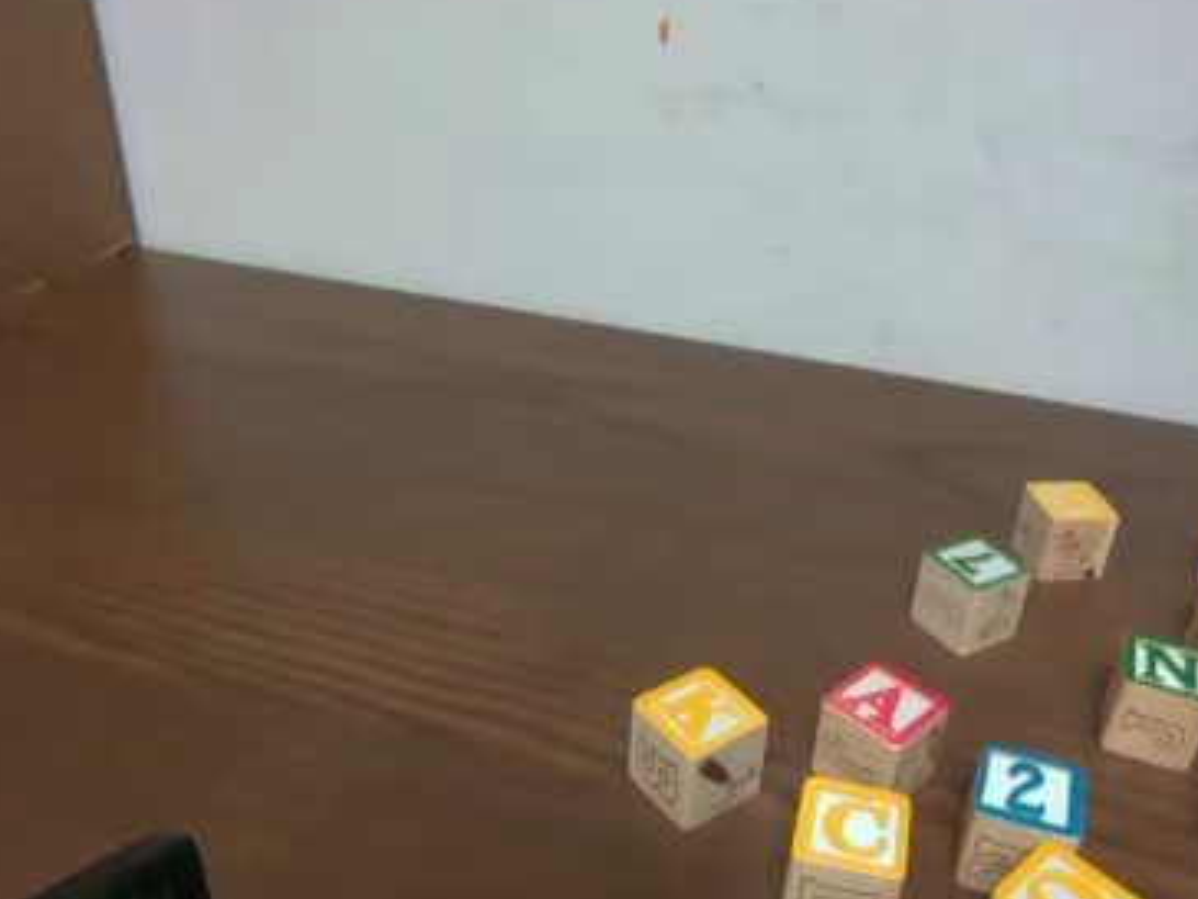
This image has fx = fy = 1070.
- Teleop here, how wide is the yellow-faced cube at (1064, 531) so I can set the jaws?
[A] 59 mm [B] 41 mm [C] 28 mm
- [B]
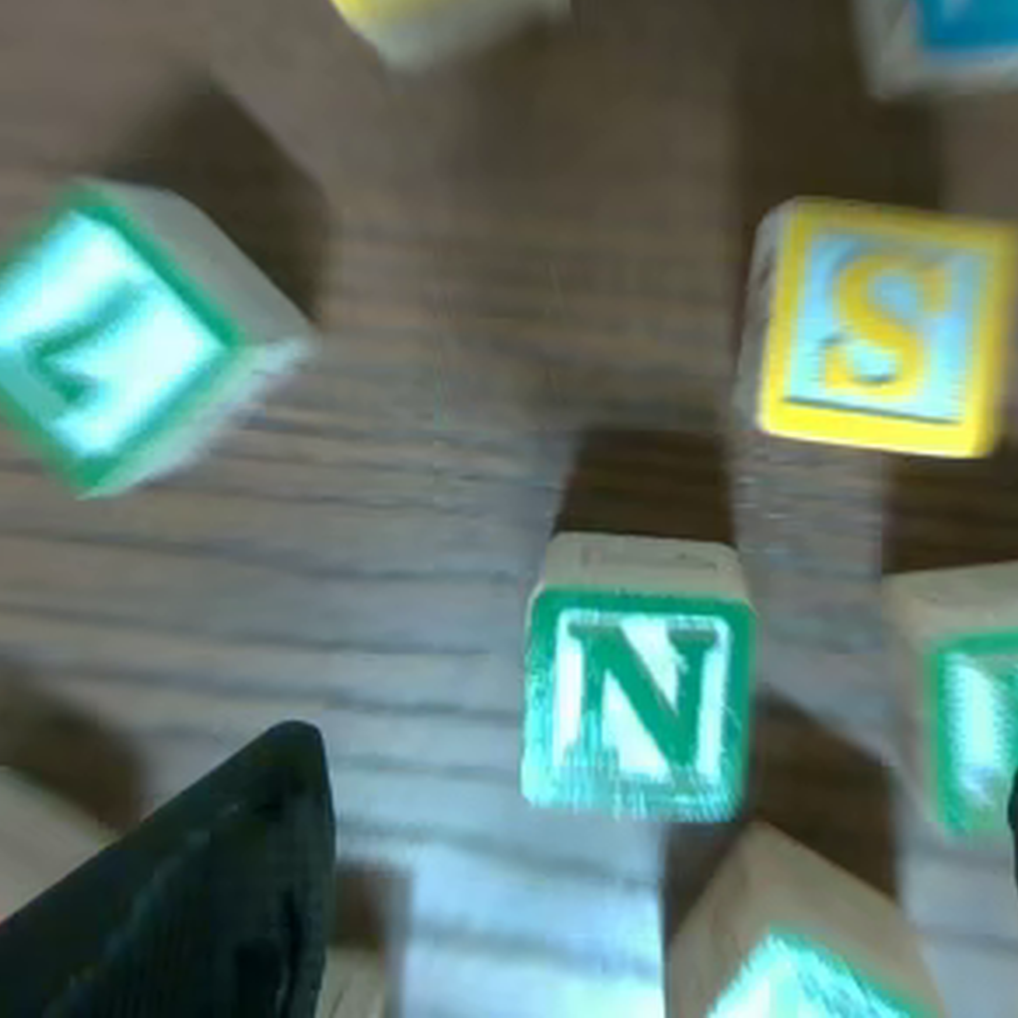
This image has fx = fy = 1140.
- Teleop here, how wide is the block at (879, 295) so I can set the jaws?
[A] 49 mm [B] 33 mm
- [B]
